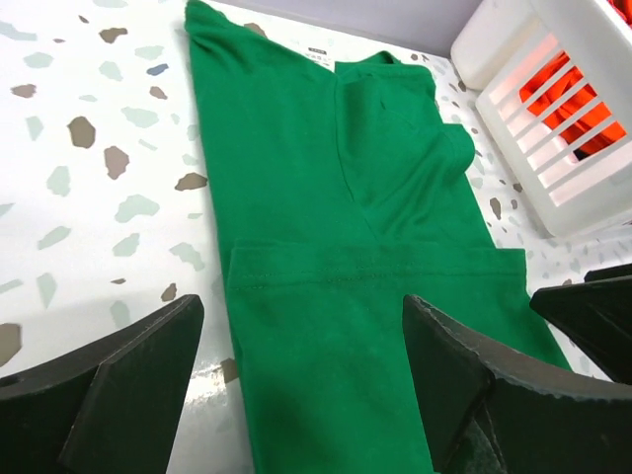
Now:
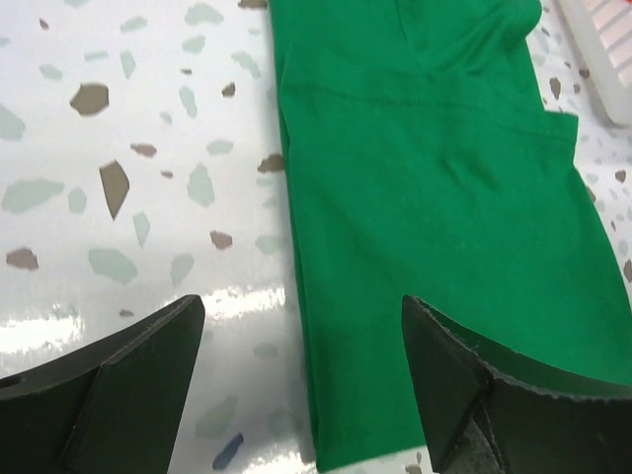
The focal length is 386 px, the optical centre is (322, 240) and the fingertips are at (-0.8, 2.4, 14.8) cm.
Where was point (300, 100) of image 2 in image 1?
[250, 303]
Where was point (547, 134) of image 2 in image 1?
[500, 272]
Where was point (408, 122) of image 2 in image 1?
[365, 297]
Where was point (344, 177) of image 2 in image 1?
[304, 378]
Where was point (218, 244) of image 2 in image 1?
out of view
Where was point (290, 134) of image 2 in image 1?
[242, 346]
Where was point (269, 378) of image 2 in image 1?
out of view
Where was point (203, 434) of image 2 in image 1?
out of view
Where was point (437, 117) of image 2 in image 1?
[395, 287]
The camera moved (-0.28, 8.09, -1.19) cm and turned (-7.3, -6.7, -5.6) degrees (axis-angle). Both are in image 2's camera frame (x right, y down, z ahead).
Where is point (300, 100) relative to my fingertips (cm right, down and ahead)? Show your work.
Same point in image 1: (250, 303)
Lens distortion: small
Without the rotation = (250, 303) rotated by (7.3, 6.7, 5.6) degrees = (293, 248)
Disparity in y = 248 - 100 = 148 px
Pixels from centre = 248 - 240 = 8 px
Depth = (focal length * move down - pixels from centre * move ahead) / disparity = (386 * 8.09 - 8 * (-1.19)) / 148 = (3122.74 - (-9.52)) / 148 = 3132.26 / 148 = 21.2 cm
Right of the camera = (x - centre x) * depth / focal length = (300 - 322) * 21.2 / 386 = -1.2 cm
Down from the camera = (y - centre y) * depth / focal length = (100 - 240) * 21.2 / 386 = -7.7 cm
Offset = (right, down, depth) - fingertips = (-1.2, -7.7, 21.2) - (-0.8, 2.4, 14.8) = (-0.4, -10.1, 6.4) cm
Between the fingers? no
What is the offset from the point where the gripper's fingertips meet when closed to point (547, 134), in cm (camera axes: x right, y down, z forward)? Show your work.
Same point in image 1: (500, 272)
Lens distortion: small
Without the rotation = (500, 272) rotated by (7.3, 6.7, 5.6) degrees = (555, 244)
Disparity in y = 244 - 134 = 110 px
Pixels from centre = 244 - 240 = 4 px
Depth = (focal length * move down - pixels from centre * move ahead) / disparity = (386 * 8.09 - 4 * (-1.19)) / 110 = (3122.74 - (-4.76)) / 110 = 3127.5 / 110 = 28.4 cm
Right of the camera: about 16.8 cm
Down from the camera: about -7.9 cm
Offset = (right, down, depth) - fingertips = (16.8, -7.9, 28.4) - (-0.8, 2.4, 14.8) = (17.6, -10.3, 13.6) cm
Between the fingers? no
